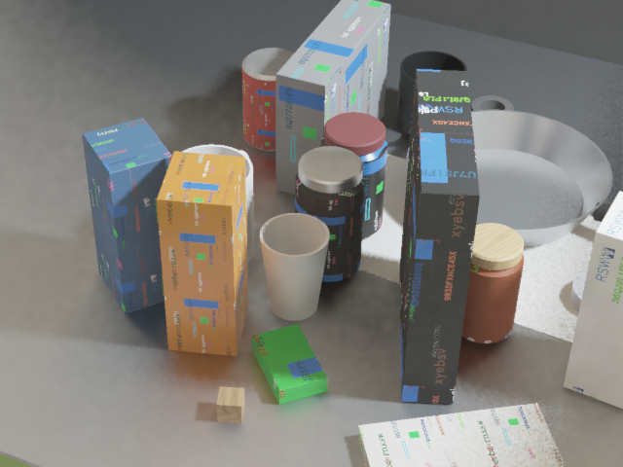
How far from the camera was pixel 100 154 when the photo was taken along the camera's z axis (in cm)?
118.5

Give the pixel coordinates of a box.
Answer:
(128, 209)

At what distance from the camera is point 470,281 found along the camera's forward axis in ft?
3.938

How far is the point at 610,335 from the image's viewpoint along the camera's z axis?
1136 millimetres

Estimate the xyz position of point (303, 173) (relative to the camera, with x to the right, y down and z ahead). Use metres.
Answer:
(-0.009, -0.062, 1.246)

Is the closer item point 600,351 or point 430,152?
point 430,152

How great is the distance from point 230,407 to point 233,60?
0.671 metres

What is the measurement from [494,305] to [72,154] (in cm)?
58.7

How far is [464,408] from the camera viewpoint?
1.181 meters

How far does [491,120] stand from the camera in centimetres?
151.1

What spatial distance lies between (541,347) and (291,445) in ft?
0.949

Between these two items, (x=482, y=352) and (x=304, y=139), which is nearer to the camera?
(x=482, y=352)

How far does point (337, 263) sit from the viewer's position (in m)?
1.297

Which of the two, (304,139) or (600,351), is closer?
(600,351)

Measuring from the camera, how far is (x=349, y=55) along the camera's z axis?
4.541 feet

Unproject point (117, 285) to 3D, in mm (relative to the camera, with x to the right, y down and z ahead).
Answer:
(-203, 54, 1267)

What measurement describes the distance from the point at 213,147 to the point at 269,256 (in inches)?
6.71

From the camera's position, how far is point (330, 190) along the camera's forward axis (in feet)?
4.062
